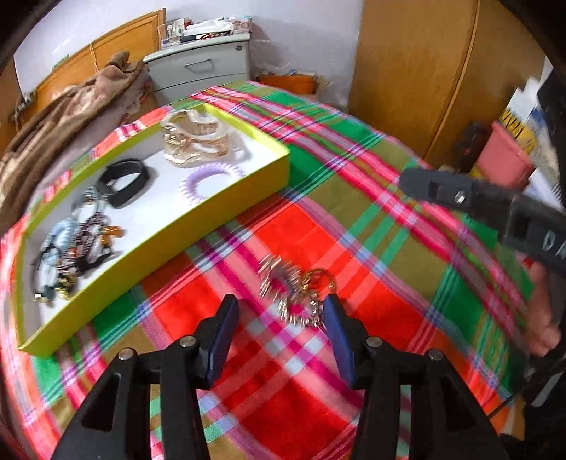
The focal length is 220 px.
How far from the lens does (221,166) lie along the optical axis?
175mm

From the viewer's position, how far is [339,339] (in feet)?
0.280

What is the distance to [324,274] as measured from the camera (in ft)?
0.447

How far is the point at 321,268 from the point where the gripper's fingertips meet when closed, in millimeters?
34

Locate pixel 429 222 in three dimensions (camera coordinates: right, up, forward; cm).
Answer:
(13.3, 1.8, 16.1)

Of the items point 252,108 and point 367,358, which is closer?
point 367,358

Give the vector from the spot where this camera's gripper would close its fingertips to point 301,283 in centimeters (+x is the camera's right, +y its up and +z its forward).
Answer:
(1.3, 1.0, 0.2)

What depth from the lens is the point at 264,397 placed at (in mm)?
97

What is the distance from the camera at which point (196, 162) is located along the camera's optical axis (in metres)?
0.179

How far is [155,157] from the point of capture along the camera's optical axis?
19.6 cm

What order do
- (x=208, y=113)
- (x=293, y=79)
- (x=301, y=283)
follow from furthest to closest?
(x=293, y=79) > (x=208, y=113) > (x=301, y=283)

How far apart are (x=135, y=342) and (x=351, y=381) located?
0.125 metres

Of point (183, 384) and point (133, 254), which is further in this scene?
point (133, 254)

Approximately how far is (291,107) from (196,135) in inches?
6.08

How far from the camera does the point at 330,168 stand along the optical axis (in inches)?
7.38

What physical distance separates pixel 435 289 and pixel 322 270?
0.296ft

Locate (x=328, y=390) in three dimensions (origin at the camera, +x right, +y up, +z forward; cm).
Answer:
(2.7, -8.1, 9.8)

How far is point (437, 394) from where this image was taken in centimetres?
4.3

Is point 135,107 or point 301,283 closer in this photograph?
point 301,283

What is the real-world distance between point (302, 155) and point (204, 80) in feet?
2.444

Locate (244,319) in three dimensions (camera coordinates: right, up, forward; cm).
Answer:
(-2.0, -4.4, 12.0)

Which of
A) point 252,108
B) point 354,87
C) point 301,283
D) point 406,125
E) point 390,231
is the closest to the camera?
point 301,283

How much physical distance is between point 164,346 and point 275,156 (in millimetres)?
154

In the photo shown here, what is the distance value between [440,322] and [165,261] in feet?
0.645

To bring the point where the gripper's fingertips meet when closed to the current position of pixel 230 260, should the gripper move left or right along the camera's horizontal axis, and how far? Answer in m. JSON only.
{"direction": "left", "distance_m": 0.032}

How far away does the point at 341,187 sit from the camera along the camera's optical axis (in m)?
0.175

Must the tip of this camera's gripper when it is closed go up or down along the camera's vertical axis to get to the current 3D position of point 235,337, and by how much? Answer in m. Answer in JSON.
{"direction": "down", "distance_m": 0.019}
